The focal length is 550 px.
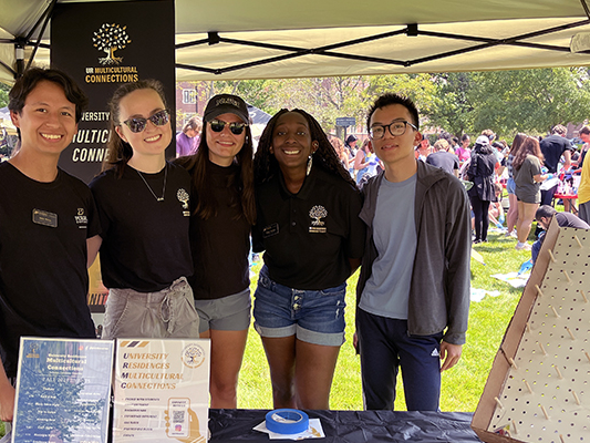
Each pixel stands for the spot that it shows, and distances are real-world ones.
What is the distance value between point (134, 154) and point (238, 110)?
497 mm

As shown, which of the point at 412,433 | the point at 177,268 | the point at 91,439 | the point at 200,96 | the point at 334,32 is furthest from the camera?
the point at 200,96

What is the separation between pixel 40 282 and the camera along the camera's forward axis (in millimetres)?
1641

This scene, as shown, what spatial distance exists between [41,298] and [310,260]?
114 cm

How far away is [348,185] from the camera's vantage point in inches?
98.9

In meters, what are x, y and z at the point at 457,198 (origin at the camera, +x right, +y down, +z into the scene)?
(0.66, -0.09, 2.30)

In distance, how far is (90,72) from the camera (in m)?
3.02

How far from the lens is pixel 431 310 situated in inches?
87.7

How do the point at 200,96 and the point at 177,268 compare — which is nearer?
the point at 177,268

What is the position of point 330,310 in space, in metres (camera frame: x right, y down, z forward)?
(0.15, 0.39, 2.42)

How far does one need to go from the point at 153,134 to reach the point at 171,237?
1.27 ft

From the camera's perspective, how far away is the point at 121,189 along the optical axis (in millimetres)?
2001

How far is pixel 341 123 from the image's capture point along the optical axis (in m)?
15.0

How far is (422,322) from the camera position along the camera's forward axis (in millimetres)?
2224

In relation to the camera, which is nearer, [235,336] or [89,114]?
[235,336]

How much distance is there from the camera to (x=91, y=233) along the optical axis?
188 centimetres

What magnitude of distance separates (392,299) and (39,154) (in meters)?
1.46

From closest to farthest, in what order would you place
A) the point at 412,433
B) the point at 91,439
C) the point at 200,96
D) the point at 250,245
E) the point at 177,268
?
the point at 91,439, the point at 412,433, the point at 177,268, the point at 250,245, the point at 200,96

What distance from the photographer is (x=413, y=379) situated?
232 cm

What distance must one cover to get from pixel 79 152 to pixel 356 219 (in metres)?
1.65

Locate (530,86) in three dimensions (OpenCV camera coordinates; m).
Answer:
(12.54, -7.14, 30.48)

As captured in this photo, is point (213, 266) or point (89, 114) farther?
point (89, 114)

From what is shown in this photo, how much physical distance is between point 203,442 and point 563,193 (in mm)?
11123
